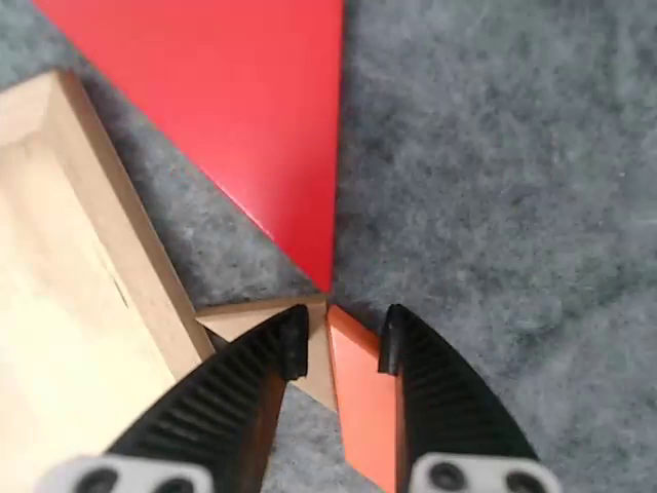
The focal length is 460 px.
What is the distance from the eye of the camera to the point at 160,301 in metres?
0.12

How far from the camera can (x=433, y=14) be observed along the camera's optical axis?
0.325 ft

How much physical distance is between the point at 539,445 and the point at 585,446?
0.044 feet

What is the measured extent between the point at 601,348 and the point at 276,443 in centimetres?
9.6

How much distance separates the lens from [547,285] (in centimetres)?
11.9

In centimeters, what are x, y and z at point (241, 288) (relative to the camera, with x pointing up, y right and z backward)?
(-1.3, -2.2, -12.5)

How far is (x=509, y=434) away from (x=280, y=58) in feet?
0.28

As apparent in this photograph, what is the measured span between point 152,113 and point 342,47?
44 millimetres

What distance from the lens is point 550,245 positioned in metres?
0.12

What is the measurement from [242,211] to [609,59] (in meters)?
0.09

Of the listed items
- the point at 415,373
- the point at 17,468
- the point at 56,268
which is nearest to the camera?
the point at 415,373

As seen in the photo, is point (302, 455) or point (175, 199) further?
point (302, 455)

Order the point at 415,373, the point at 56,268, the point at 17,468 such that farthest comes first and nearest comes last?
the point at 17,468
the point at 56,268
the point at 415,373

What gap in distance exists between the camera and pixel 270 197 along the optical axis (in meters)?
0.11

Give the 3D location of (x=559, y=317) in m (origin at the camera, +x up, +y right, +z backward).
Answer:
(-0.020, 0.062, -0.122)

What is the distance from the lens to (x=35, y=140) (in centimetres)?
11.2

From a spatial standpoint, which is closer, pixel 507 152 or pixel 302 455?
pixel 507 152

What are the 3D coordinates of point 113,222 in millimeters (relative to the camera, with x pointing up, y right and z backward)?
(5, -52, -117)

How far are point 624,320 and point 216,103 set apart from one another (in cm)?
11.5

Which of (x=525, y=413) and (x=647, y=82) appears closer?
(x=647, y=82)

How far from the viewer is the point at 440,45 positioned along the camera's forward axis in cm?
10.1

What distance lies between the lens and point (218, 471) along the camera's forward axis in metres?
0.08

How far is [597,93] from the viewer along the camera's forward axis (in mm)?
102
